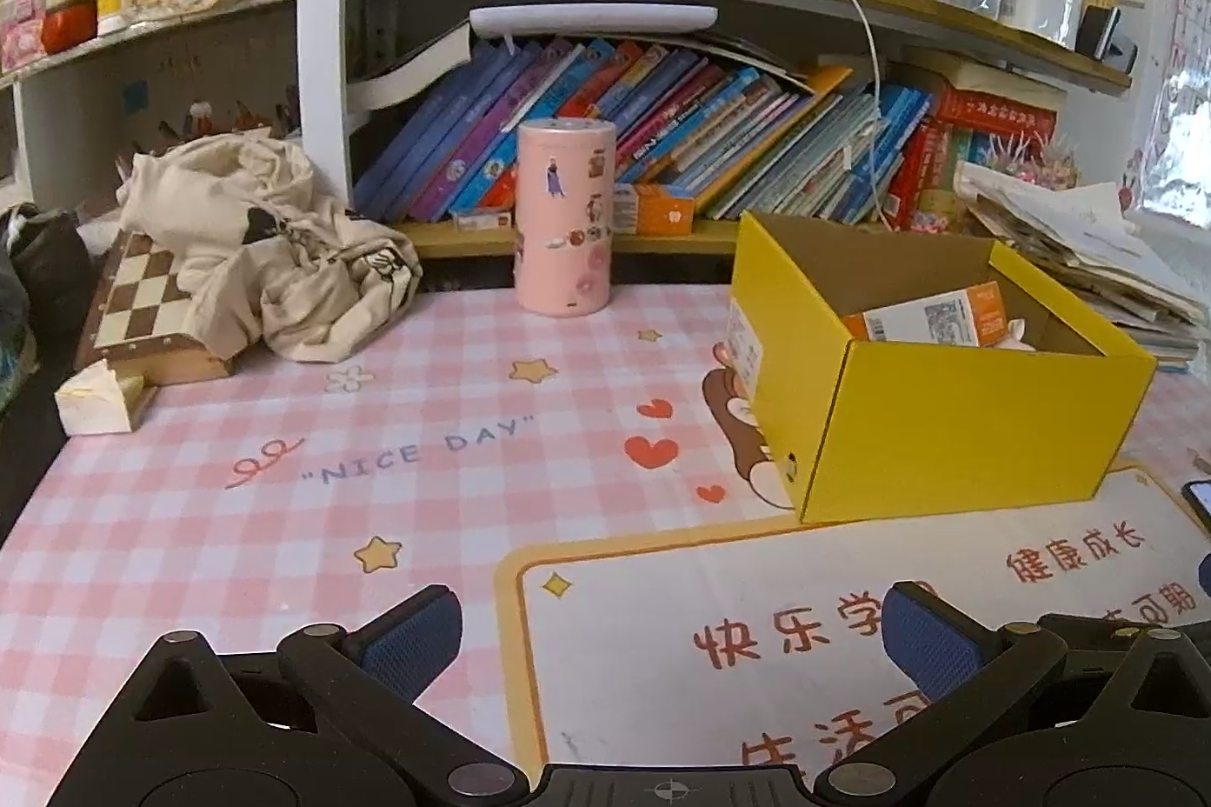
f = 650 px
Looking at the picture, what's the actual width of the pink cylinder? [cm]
approx. 8.3 cm
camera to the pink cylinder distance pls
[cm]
approx. 50.7 cm
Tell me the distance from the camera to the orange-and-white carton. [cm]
approx. 41.0 cm
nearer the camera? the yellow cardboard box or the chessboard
the yellow cardboard box
